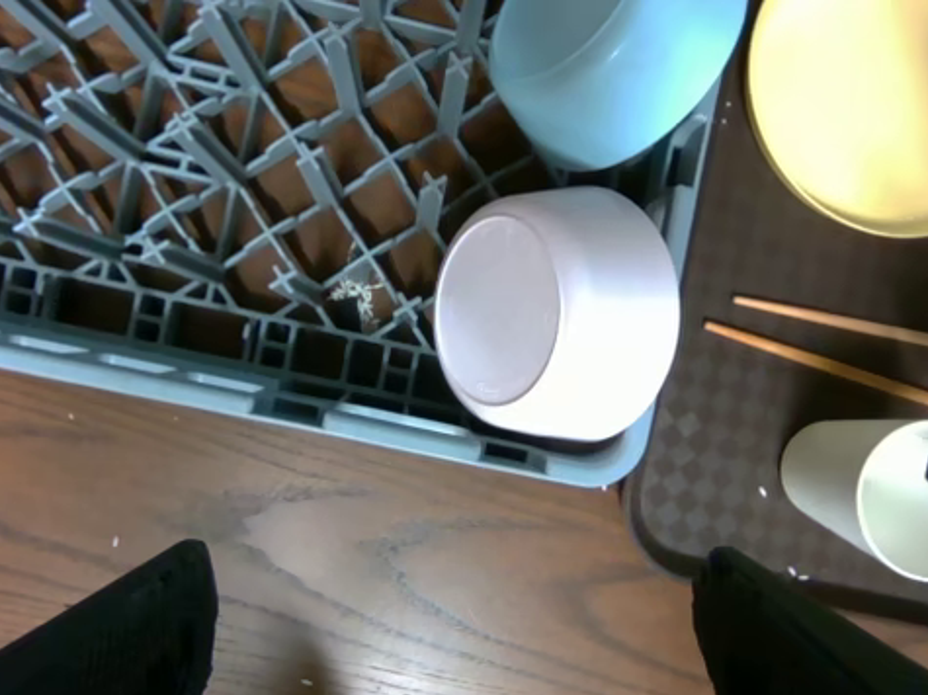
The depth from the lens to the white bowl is 23.6 centimeters.
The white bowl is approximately 10.6 centimeters in width.
